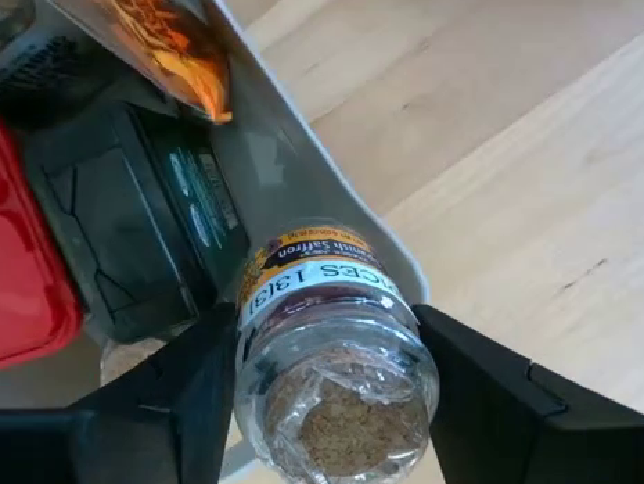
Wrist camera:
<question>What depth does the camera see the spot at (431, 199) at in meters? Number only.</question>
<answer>0.197</answer>
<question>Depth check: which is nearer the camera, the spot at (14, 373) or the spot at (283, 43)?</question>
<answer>spot at (14, 373)</answer>
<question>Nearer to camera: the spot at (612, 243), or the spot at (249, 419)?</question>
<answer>spot at (249, 419)</answer>
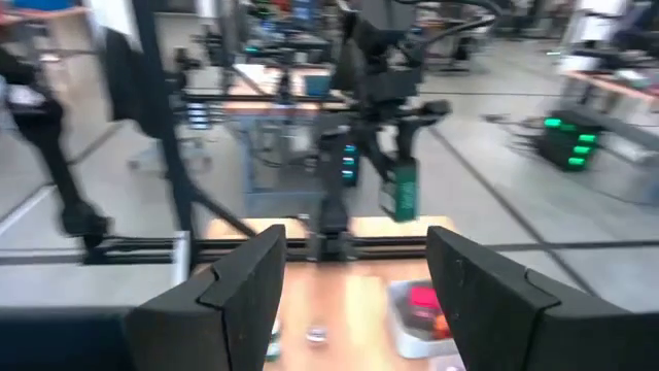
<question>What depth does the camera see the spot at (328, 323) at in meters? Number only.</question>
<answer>0.738</answer>
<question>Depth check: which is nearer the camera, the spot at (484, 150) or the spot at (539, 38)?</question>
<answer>spot at (484, 150)</answer>
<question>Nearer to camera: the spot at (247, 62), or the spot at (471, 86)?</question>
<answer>spot at (247, 62)</answer>
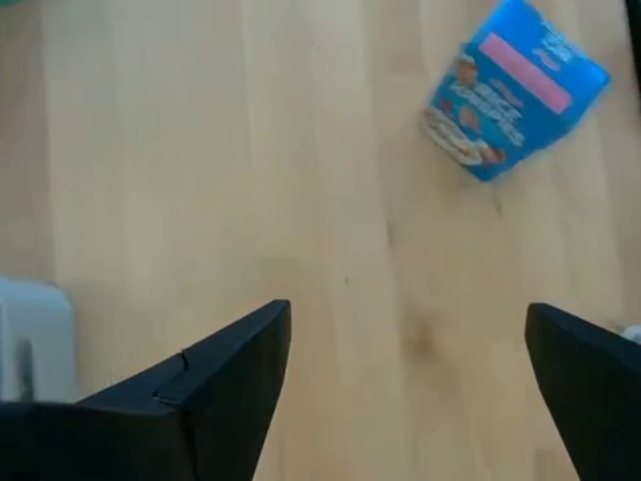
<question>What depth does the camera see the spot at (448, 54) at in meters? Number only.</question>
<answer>0.342</answer>
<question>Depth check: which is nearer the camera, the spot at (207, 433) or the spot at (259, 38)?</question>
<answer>spot at (207, 433)</answer>
